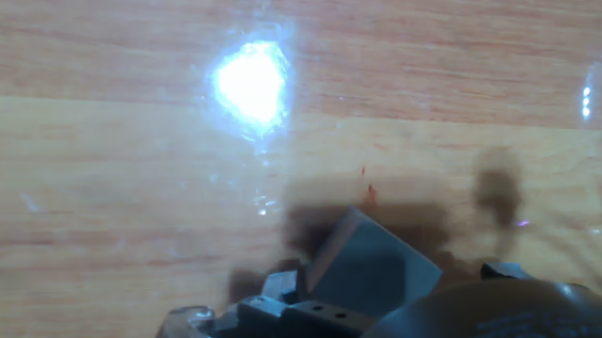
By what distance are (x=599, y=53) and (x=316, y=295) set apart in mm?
224

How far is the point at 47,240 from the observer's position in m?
0.279

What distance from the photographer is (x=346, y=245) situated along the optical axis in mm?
240

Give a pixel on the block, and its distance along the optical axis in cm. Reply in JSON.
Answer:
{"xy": [368, 260], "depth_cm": 24.1}

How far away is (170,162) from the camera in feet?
0.921

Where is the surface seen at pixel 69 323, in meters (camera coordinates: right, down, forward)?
(-0.134, 0.089, 0.282)

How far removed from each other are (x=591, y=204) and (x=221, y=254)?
0.745ft

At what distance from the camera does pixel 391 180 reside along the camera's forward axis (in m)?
0.289

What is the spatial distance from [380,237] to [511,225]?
0.103 meters

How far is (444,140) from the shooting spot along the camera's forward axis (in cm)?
29.0

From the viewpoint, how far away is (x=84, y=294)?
28.2 centimetres

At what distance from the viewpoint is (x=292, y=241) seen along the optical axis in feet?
0.942

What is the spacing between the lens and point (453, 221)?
292mm

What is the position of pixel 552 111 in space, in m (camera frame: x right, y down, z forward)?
(0.152, -0.035, 0.292)

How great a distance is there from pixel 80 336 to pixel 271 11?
0.219 m
